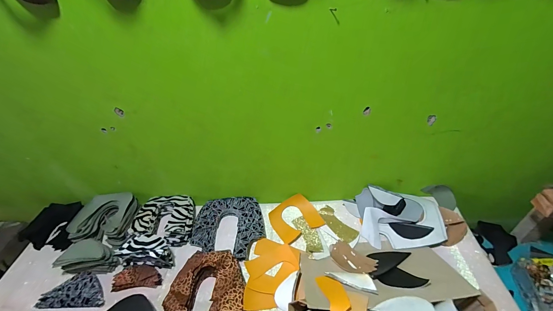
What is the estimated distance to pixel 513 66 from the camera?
50.8 centimetres

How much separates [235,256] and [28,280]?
53.0 centimetres

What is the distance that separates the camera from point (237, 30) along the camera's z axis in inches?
18.85

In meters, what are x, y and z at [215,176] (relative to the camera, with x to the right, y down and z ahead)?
(-0.176, 0.061, 0.738)

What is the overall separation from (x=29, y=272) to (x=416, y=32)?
1.053 m

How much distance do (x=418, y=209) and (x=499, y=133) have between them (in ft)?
0.863

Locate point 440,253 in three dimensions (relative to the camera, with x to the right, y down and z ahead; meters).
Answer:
(0.397, 0.236, 0.616)

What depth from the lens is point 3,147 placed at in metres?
0.803

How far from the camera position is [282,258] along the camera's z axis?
64.3cm

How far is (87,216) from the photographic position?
2.411ft

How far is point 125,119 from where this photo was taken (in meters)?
0.622

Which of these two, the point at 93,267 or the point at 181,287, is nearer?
the point at 181,287

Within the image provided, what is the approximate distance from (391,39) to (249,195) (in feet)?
1.777

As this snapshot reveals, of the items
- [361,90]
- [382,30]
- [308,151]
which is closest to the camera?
[382,30]

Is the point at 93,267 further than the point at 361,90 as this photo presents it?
Yes

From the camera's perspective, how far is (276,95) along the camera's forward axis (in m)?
0.549

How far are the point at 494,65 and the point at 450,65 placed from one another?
0.284ft

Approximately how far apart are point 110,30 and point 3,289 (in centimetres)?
68.5

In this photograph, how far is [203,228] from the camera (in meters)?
0.712

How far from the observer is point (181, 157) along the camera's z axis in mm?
682

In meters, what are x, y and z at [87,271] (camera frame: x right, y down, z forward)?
(-0.474, 0.291, 0.652)

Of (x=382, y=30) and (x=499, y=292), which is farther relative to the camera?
(x=499, y=292)

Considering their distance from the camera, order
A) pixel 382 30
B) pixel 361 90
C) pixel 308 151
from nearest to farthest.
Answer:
pixel 382 30 < pixel 361 90 < pixel 308 151
